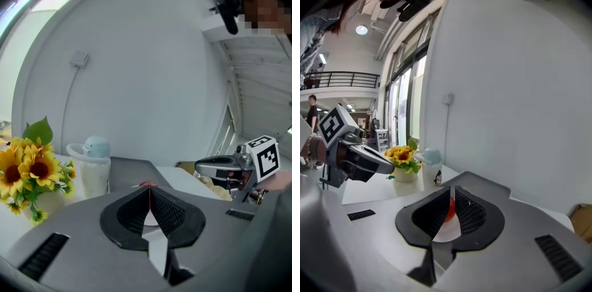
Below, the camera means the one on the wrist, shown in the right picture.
### How far off is the point at (414, 69) from whoever took this picture?
A. 0.4 metres
B. 0.9 metres
C. 0.6 metres
D. 1.4 metres
D

### Length of the straight line joining the point at (403, 159) and the point at (383, 83)?
A. 2.4 metres
B. 4.4 metres
B

### How far from the camera would you say the point at (400, 90) is?
A. 1.9 metres
B. 3.6 metres
C. 1.0 metres
A

### Report the depth value at the point at (403, 159). No need to be exact.
0.4 metres

### What distance is the point at (380, 130) from the camera at?
A. 1.2 metres
B. 2.5 metres
B

### Along the viewing direction, how far away is the point at (442, 133)?
A. 0.7 metres
B. 1.5 metres
C. 0.3 metres
D. 3.3 metres
A

